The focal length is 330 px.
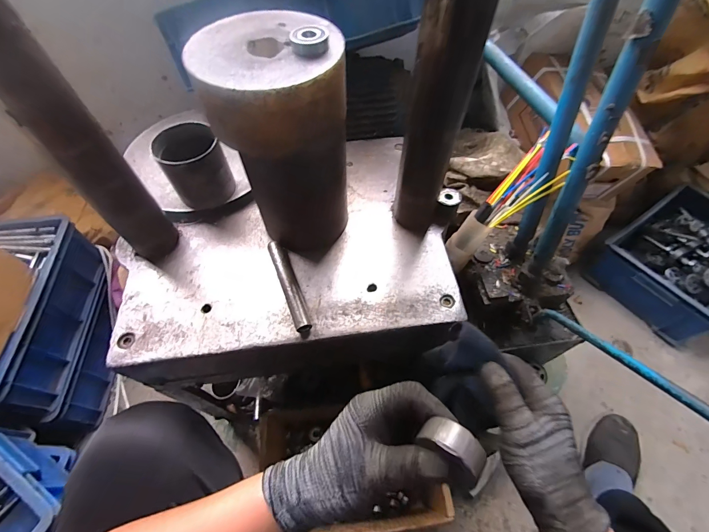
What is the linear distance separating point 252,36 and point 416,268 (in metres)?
0.33

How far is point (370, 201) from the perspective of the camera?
54.1cm

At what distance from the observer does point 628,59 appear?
0.31 m

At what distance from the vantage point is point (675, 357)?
84.6cm

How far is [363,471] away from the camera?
0.838ft

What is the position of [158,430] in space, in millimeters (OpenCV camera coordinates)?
(-213, 179, 359)

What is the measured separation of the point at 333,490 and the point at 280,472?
5.3 centimetres

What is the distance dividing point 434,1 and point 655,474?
0.97m

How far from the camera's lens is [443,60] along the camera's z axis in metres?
0.31

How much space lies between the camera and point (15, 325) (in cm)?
58.1

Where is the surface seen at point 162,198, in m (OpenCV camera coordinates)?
(-0.301, -0.105, 0.517)

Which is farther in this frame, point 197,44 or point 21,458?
point 21,458

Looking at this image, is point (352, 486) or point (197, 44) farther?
point (197, 44)

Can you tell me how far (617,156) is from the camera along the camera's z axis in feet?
2.38

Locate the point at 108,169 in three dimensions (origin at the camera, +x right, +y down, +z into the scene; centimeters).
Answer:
(-27.3, -10.7, 36.5)

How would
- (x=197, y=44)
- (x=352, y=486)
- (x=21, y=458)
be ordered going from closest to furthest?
(x=352, y=486) → (x=197, y=44) → (x=21, y=458)

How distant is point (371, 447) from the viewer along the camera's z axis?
26.6 cm

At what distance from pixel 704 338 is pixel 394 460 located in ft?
3.39

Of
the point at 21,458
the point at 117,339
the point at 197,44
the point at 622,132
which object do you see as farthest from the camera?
the point at 622,132

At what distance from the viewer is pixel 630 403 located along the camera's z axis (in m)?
0.77

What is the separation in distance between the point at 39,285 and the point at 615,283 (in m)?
1.35

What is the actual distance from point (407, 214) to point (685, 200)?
964 millimetres

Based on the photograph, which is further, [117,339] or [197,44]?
[117,339]
